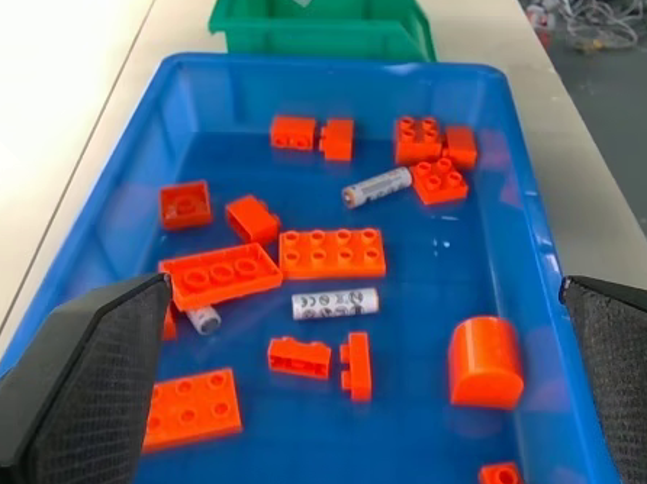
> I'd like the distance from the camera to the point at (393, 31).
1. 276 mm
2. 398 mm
2. 398 mm
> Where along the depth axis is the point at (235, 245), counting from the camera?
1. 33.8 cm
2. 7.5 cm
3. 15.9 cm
1. 33.8 cm
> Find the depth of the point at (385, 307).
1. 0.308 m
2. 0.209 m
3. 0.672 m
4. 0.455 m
1. 0.308 m
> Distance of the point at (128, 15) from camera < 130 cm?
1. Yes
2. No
1. Yes
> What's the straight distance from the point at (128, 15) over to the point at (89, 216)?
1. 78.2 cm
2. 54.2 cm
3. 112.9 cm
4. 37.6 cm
4. 37.6 cm
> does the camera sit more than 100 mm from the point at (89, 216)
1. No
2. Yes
2. Yes
